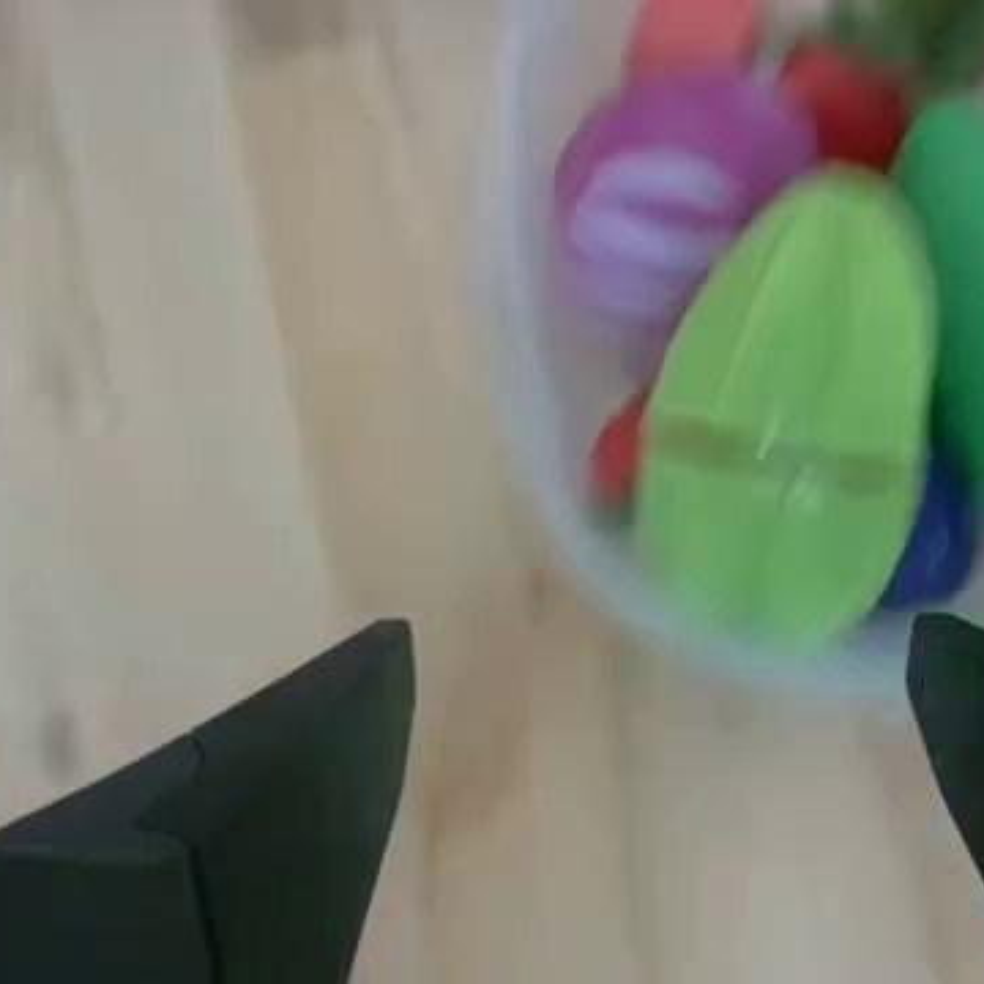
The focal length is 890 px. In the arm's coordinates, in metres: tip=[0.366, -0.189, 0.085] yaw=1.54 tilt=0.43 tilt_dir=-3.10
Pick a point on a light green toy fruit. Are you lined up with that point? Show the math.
Light green toy fruit: pixel (785, 433)
Going straight down, the gripper lands at: (649, 623)
Error right in the image ~ 0.020 m
Error up in the image ~ 0.031 m
Image right, in the arm's axes = (cos(yaw), sin(yaw)) = (cos(1.54), sin(1.54)) = (0.031, 1.000)
Image up, in the arm's axes = (-sin(yaw), cos(yaw)) = (-1.000, 0.031)
Move = error right * image right + error up * image up = 0.020 * (0.031, 1.000) + 0.031 * (-1.000, 0.031) = (-0.030, 0.021) m
New position = tip + move = (0.366, -0.189) + (-0.030, 0.021) = (0.336, -0.168) m
Distance to move = sqrt((-0.030)**2 + 0.021**2) = 0.037 m
Lined up (within 0.02 m)? 0.037 >= 0.02, so no
